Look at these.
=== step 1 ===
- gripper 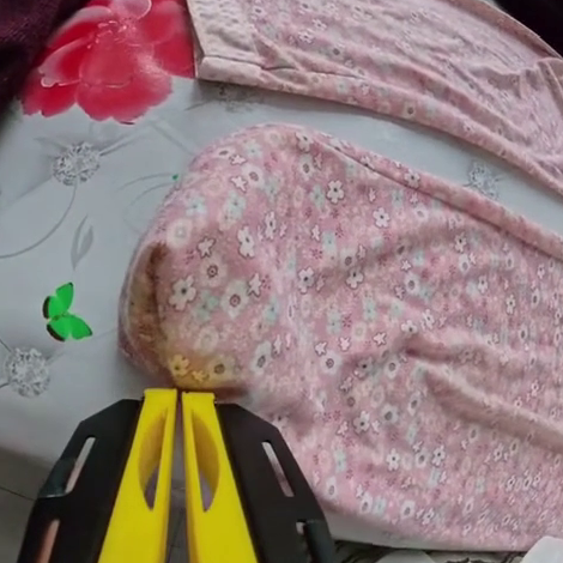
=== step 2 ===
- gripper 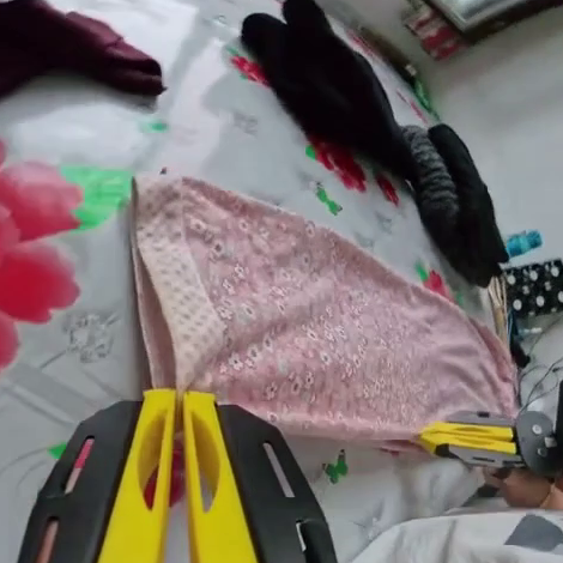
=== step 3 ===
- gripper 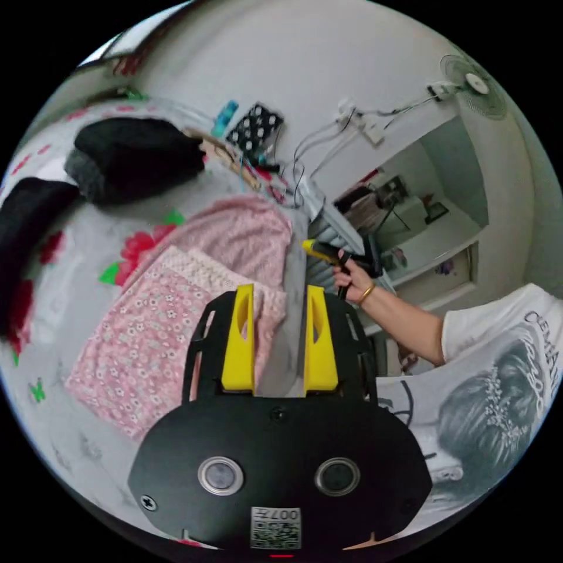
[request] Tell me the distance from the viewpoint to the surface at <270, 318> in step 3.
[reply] Approximately 40.8 cm.
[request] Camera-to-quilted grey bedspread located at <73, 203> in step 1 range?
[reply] Close to 19.6 cm.
